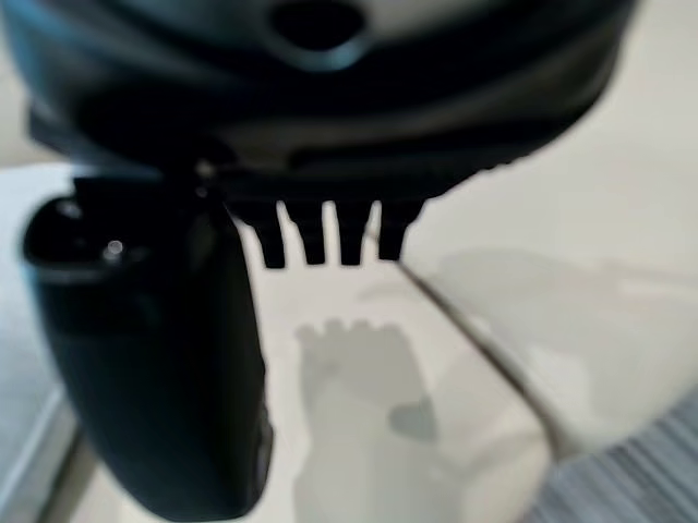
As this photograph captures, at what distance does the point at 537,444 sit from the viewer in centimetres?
19.9

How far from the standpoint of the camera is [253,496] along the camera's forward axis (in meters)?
0.109

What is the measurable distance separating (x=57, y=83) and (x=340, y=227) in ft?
0.259

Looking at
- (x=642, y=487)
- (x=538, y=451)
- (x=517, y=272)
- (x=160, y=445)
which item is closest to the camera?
(x=160, y=445)

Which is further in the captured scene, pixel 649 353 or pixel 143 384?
pixel 649 353

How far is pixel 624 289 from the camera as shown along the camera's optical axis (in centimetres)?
21.7

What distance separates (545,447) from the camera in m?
0.199

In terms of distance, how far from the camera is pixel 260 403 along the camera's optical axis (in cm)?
10.5

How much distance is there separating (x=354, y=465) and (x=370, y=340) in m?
0.082

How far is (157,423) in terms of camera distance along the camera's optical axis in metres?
0.079

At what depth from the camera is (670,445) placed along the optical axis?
47.6 cm

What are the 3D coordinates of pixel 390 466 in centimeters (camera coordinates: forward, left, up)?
(20.7, -2.7, -12.3)

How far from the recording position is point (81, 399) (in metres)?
0.075

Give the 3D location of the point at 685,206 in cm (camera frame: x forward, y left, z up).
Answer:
(23.3, -24.2, 4.7)

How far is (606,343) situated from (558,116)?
200mm

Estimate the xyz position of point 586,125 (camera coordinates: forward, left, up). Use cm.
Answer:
(29.3, -21.3, 13.0)

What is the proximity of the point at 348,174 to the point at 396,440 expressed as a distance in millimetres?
194

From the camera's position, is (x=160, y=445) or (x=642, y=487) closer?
(x=160, y=445)

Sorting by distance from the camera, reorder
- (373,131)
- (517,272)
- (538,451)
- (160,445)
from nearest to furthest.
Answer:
(373,131)
(160,445)
(538,451)
(517,272)

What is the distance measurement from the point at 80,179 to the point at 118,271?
19mm

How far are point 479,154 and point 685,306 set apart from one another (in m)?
0.234

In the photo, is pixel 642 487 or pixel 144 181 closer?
pixel 144 181

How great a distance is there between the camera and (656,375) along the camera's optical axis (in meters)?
0.194
